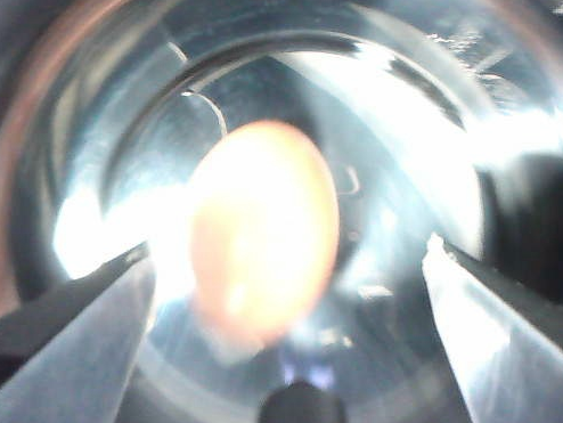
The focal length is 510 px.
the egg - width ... 3.6 cm.
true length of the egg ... 5.4 cm.
